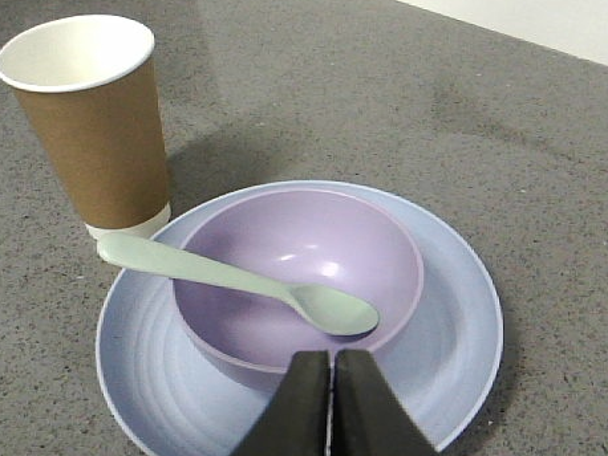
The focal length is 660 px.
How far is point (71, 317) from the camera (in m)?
0.417
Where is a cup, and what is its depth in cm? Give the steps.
Pixel: (100, 53)
Opposite edges: (71, 17), (94, 236)
Apparent span = √((94 − 71)² + (236 − 17)²) = 220 px
Actual span ≈ 14.5 cm
Depth = focal length × actual span / apparent span = 660 × 14.5 / 220 = 43.5 cm
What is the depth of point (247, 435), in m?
0.088
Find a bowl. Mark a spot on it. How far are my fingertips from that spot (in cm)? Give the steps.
Where the fingertips would meet: pixel (335, 405), depth ≈ 12.0 cm
Bowl: pixel (298, 235), depth ≈ 41.7 cm
Ahead = object depth − fingertip depth = 41.7 − 12.0 = 29.7 cm
Right of the fingertips ≈ -2.4 cm
Down from the fingertips ≈ -3.3 cm
Total distance = √(ahead² + right² + down²) = √(29.7² + (-2.4)² + (-3.3)²) = 30.0 cm
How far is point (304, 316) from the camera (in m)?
0.365
